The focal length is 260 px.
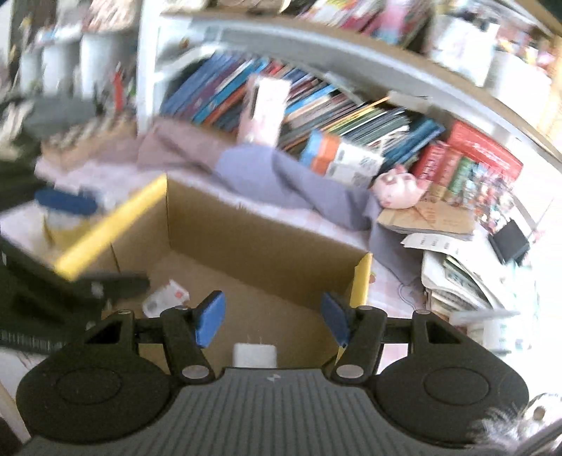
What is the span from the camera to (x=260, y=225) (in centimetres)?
26.7

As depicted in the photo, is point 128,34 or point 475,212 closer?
point 475,212

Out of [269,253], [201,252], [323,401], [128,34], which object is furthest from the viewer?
[128,34]

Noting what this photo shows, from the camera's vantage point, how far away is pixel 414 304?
36.0 cm

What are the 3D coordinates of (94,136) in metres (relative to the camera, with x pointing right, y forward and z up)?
(-0.414, 0.477, 0.227)

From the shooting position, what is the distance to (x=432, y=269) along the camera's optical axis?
0.33 m

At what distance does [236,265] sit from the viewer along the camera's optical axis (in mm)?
318

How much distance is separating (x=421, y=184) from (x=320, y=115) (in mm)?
249

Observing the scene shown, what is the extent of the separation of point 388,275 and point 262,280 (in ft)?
0.72

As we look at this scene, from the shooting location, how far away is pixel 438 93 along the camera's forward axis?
0.50 m

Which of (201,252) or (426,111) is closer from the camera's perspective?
(201,252)

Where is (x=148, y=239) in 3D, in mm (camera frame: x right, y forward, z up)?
(-151, 293, -6)

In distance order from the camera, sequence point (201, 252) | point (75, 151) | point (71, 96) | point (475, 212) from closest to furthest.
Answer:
1. point (201, 252)
2. point (475, 212)
3. point (75, 151)
4. point (71, 96)

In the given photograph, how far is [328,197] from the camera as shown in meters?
0.48

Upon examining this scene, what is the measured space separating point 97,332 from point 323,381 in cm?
6.8

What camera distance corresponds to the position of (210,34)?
2.036 feet

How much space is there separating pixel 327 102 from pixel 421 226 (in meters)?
0.30

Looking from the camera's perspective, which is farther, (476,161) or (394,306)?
(476,161)

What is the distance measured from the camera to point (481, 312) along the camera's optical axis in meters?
0.27

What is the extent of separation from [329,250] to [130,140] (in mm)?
537

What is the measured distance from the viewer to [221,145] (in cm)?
47.0

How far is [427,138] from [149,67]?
631mm

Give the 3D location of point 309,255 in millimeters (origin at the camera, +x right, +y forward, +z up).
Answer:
(38, 267, -23)
